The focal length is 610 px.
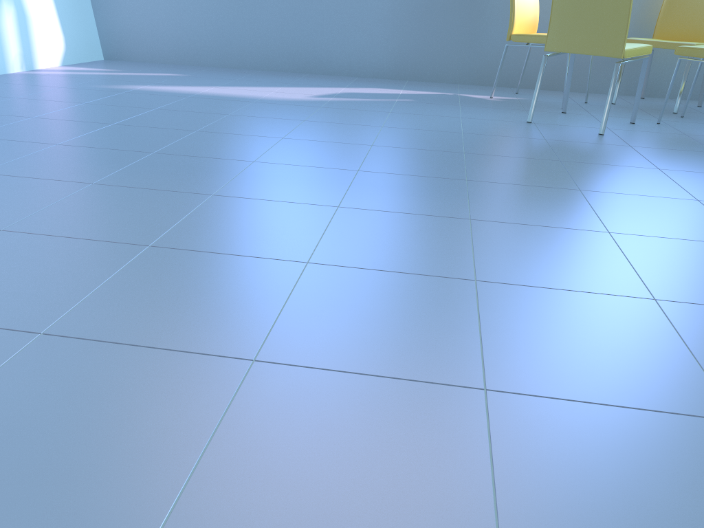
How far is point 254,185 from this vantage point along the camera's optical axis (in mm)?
1792

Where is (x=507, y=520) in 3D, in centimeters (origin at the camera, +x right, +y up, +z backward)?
(17, -28, -67)

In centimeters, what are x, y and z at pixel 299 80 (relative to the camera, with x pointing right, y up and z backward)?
(-34, 120, -400)

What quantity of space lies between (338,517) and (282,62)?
13.5ft

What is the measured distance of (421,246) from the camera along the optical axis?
141 cm

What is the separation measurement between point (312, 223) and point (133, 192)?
0.54 m

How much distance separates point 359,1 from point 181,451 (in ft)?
12.9

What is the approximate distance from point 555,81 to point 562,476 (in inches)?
153

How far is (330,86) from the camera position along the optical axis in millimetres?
3828

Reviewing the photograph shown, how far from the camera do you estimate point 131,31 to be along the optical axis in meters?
4.44

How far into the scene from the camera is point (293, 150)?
2218 millimetres

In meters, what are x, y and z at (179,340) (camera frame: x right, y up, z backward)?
(-0.28, -0.12, -0.98)

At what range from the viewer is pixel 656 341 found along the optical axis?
106cm

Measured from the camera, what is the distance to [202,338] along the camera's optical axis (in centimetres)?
99

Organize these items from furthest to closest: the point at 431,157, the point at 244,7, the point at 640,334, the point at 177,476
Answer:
the point at 244,7 → the point at 431,157 → the point at 640,334 → the point at 177,476

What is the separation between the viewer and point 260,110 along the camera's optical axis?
2929 millimetres

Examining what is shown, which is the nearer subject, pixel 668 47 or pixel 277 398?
pixel 277 398

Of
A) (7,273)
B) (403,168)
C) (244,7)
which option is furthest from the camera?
(244,7)

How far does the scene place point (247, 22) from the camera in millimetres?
4293

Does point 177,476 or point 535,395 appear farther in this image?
point 535,395

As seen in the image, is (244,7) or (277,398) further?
(244,7)

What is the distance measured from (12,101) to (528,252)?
2539mm

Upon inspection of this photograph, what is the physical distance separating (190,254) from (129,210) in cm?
33
